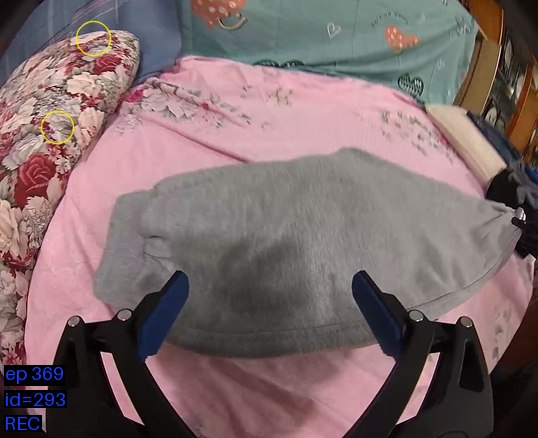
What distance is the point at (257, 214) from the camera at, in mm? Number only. 164
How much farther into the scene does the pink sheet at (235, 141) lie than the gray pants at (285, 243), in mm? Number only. 116
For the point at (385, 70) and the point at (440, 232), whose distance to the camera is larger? point at (385, 70)
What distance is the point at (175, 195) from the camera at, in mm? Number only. 146
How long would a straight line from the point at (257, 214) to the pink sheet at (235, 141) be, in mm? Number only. 156
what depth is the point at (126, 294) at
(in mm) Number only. 105
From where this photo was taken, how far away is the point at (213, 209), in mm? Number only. 152
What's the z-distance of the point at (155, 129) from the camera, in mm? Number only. 274
